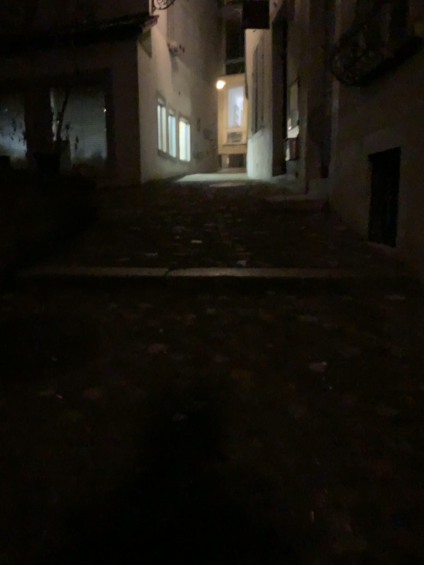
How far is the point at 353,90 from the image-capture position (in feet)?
14.5

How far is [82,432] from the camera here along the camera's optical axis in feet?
6.05

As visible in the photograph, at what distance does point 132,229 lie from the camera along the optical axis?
4.53 metres

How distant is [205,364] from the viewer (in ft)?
7.60

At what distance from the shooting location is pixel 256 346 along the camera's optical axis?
8.11 feet

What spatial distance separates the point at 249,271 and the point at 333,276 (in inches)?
22.8

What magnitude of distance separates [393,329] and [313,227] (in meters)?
2.12

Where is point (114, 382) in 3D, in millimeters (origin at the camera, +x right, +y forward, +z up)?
(-438, 2162, -481)

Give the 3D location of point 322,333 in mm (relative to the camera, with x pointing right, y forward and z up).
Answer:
(607, 2590, -311)

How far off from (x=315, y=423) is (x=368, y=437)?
0.21m

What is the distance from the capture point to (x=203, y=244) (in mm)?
4012

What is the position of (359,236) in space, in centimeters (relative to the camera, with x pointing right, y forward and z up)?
(134, 428, 36)

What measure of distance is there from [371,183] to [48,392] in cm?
324

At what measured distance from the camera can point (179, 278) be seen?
3.27m

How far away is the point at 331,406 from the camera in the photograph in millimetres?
2012

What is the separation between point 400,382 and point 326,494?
30.9 inches

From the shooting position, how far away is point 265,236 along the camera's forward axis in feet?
14.1
